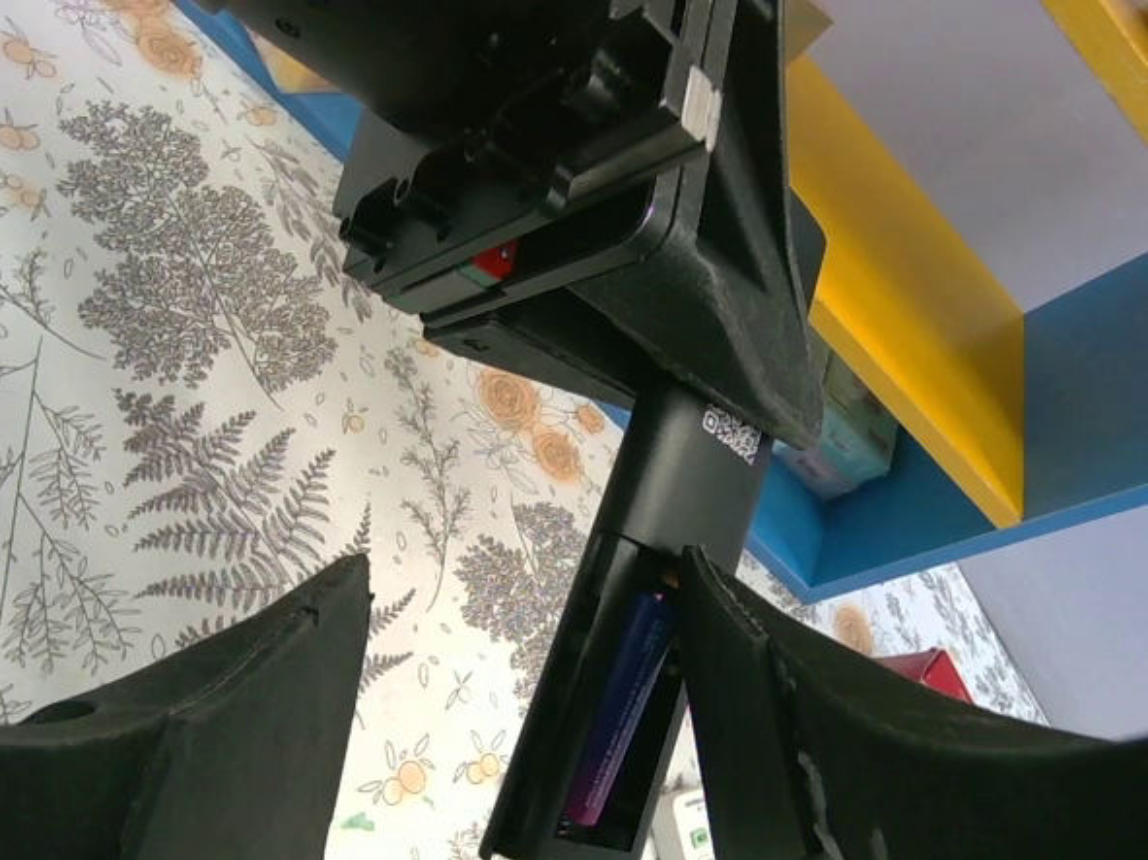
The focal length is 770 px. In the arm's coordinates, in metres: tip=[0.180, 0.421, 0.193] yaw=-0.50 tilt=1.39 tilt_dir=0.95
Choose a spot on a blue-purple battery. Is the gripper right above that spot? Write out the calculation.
Blue-purple battery: pixel (649, 629)
Spot straight below the gripper: (265, 713)
Gap right in the image ≈ 0.017 m
Gap up in the image ≈ -0.013 m, ignoring height (the point only appears above the landing spot because of the viewpoint)
Image right, in the arm's axes = (cos(yaw), sin(yaw)) = (cos(-0.50), sin(-0.50)) = (0.878, -0.479)
Image up, in the arm's axes = (-sin(yaw), cos(yaw)) = (0.479, 0.878)
Move = gap right × image right + gap up × image up = 0.017 × (0.878, -0.479) + (-0.013) × (0.479, 0.878) = (0.009, -0.020) m
Target = tip + move = (0.180, 0.421) + (0.009, -0.020) = (0.189, 0.401) m
Distance to move = √(0.009² + (-0.020)²) = 0.022 m
Lined up (within 0.02 m)? 0.022 ≥ 0.02, so no
